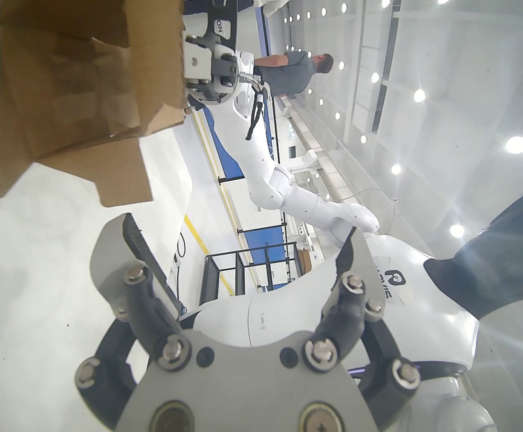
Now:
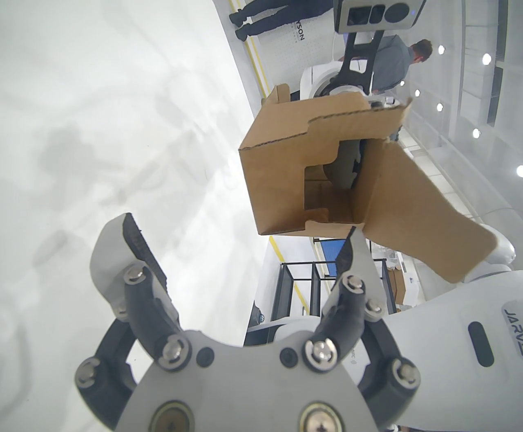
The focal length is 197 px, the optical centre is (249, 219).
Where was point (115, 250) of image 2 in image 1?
on the gripper
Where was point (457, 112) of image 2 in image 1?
[350, 120]
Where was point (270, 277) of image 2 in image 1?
[194, 270]
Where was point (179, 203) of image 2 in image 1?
[55, 177]
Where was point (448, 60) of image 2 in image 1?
[346, 75]
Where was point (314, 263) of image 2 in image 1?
[237, 252]
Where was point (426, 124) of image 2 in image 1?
[327, 129]
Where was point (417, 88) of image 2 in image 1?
[321, 97]
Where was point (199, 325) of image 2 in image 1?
[92, 314]
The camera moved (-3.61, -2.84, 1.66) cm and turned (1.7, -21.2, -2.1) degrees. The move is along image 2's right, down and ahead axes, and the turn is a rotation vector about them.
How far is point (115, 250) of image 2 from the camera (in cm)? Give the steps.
Same point in image 1: it moves with the camera, so can't triangulate
Depth by eye ≈ 8.2 cm
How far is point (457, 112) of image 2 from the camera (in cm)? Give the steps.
Same point in image 1: (350, 120)
Lens distortion: too large to triangulate
Depth by eye ≈ 337.2 cm
